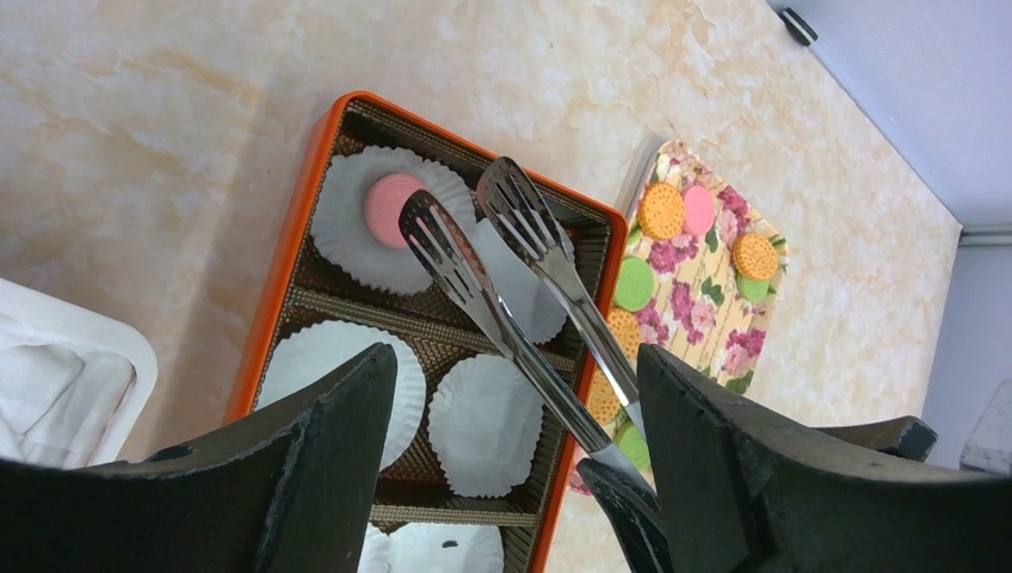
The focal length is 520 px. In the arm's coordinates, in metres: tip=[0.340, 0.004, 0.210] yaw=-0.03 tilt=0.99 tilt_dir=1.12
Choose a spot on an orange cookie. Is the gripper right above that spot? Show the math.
Orange cookie: pixel (662, 205)
Where the gripper would land: (365, 321)
Gap right in the picture ≈ 0.253 m
Gap up in the picture ≈ 0.087 m
Picture right, in the arm's axes = (cos(yaw), sin(yaw)) = (cos(-0.03), sin(-0.03)) = (1.000, -0.030)
Picture up, in the arm's axes = (-sin(yaw), cos(yaw)) = (0.030, 1.000)
Move = gap right × picture right + gap up × picture up = 0.253 × (1.000, -0.030) + 0.087 × (0.030, 1.000) = (0.256, 0.079) m
New position = tip + move = (0.340, 0.004) + (0.256, 0.079) = (0.596, 0.083) m
Length of the move = √(0.256² + 0.079²) = 0.268 m
Lined up (within 0.02 m)? 0.268 ≥ 0.02, so no
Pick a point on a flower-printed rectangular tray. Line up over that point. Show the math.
Flower-printed rectangular tray: pixel (697, 319)
Where the gripper would land: (365, 321)
Gap right in the picture ≈ 0.313 m
Gap up in the picture ≈ -0.011 m
Picture right, in the arm's axes = (cos(yaw), sin(yaw)) = (cos(-0.03), sin(-0.03)) = (1.000, -0.030)
Picture up, in the arm's axes = (-sin(yaw), cos(yaw)) = (0.030, 1.000)
Move = gap right × picture right + gap up × picture up = 0.313 × (1.000, -0.030) + (-0.011) × (0.030, 1.000) = (0.313, -0.020) m
New position = tip + move = (0.340, 0.004) + (0.313, -0.020) = (0.653, -0.016) m
Length of the move = √(0.313² + (-0.020)²) = 0.314 m
Lined up before moving (within 0.02 m)? 0.314 ≥ 0.02, so no
